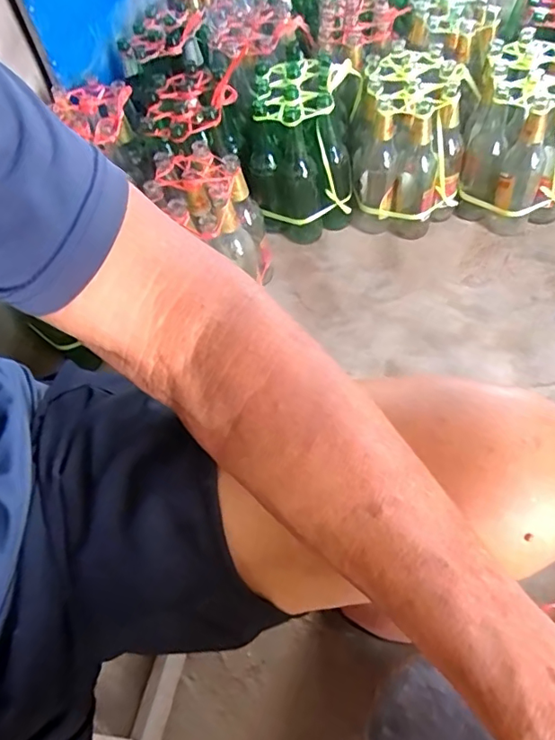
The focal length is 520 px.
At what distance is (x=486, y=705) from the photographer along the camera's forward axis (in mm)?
189

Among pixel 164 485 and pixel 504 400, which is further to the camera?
pixel 164 485

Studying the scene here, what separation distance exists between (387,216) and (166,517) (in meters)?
0.853

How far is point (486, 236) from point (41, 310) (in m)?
1.005

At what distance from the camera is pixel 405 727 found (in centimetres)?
43.8

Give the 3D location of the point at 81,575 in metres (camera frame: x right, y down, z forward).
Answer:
(-0.132, 0.138, 0.349)

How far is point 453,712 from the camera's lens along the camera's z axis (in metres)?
0.441

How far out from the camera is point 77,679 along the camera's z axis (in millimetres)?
375

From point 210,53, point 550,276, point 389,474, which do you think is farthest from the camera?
point 210,53

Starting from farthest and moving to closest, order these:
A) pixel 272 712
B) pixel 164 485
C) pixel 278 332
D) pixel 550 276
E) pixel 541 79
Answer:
pixel 550 276 > pixel 541 79 > pixel 272 712 > pixel 164 485 > pixel 278 332

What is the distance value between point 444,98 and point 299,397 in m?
0.839

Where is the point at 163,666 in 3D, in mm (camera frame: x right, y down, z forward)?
(-147, 383, 670)

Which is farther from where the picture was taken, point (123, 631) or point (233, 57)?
point (233, 57)

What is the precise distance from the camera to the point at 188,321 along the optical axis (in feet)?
0.774

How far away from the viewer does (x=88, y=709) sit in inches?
15.47

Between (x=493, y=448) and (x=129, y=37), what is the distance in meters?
1.263

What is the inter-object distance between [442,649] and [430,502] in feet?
0.178

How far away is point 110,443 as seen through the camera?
0.356 metres

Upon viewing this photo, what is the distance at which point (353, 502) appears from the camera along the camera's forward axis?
212 mm

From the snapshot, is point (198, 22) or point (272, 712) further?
point (198, 22)

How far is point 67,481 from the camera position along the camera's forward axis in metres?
0.356

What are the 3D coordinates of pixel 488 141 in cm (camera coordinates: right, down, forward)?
(38.6, -41.9, 95.2)

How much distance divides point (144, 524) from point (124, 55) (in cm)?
113.8
